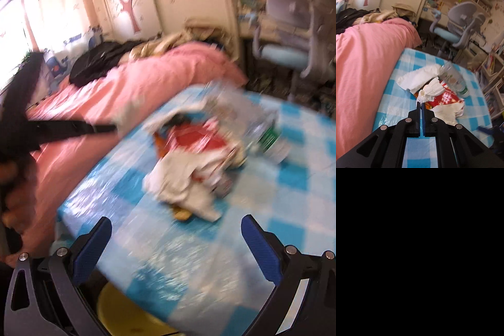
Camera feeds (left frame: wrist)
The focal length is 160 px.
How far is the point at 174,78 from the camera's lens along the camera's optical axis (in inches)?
17.81

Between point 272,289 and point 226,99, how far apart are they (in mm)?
255

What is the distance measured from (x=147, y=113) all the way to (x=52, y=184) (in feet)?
0.890

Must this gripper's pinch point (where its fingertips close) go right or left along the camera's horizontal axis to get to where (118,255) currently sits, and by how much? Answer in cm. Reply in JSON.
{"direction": "left", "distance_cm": 7.2}

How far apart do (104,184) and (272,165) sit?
28.0 centimetres

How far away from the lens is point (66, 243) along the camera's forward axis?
0.255m

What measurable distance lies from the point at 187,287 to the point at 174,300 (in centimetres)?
2.1

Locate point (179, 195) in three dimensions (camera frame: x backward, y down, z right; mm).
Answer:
(-184, 32, 13)

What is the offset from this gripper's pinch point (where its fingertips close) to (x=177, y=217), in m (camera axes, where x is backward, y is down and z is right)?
(-0.055, 0.017, 0.003)

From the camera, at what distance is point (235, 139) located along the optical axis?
0.737 feet

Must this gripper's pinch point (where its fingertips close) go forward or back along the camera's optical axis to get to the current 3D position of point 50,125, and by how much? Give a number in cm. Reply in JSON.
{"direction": "back", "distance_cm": 2.7}

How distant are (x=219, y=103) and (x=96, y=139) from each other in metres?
0.248

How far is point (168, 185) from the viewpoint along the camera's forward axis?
0.193 m

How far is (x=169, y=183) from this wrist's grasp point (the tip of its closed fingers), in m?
0.071

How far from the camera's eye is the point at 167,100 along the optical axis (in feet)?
1.362

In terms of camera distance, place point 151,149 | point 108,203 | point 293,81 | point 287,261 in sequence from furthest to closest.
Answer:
point 293,81
point 151,149
point 108,203
point 287,261

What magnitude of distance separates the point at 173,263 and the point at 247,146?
199 millimetres

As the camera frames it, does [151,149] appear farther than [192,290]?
Yes

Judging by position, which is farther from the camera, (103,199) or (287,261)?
(103,199)

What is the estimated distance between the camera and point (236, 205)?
184mm

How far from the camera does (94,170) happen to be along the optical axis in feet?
0.954

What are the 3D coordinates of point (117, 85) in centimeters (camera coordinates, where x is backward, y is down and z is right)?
(-46.9, -28.0, -17.4)

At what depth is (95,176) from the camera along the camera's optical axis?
279 mm

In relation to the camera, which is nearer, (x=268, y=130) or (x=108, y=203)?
(x=268, y=130)

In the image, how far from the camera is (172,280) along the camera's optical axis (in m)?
0.139

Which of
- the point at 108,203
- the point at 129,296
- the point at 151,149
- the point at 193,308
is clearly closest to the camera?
the point at 193,308

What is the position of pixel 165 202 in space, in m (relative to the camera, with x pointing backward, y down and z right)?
(-0.212, 0.047, -0.004)
